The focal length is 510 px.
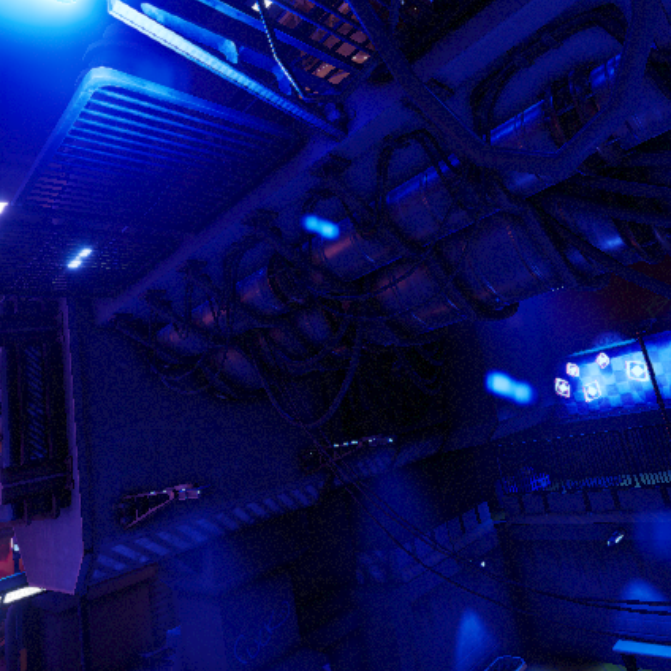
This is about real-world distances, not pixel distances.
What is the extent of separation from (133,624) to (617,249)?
30884 mm

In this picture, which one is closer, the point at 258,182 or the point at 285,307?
the point at 258,182

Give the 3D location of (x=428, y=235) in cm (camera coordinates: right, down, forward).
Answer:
(119, -129, 623)

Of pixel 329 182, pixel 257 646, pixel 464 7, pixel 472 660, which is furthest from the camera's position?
pixel 472 660

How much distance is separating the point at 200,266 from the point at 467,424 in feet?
47.1

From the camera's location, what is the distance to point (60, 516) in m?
11.2

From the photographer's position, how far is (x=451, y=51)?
169 inches

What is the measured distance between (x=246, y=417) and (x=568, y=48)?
10596 mm

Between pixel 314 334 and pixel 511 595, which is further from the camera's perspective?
pixel 511 595

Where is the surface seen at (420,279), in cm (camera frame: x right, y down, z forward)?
(128, -85, 733)

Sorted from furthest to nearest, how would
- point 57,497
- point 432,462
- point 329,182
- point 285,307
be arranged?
point 432,462
point 57,497
point 285,307
point 329,182

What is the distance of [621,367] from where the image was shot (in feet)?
68.9

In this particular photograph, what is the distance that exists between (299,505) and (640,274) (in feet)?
36.4

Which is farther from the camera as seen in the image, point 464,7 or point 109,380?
point 109,380

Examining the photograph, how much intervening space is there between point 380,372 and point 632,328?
1236cm

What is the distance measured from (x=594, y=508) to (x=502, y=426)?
16.2 ft

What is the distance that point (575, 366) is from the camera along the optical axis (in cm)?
2256

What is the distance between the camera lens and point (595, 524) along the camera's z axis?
631 inches

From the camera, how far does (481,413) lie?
65.0ft

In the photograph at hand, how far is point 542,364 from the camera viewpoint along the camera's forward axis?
23.3m

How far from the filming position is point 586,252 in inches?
211

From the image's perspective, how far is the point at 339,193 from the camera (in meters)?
5.89

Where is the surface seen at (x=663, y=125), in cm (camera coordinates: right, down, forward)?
(306, -195, 421)
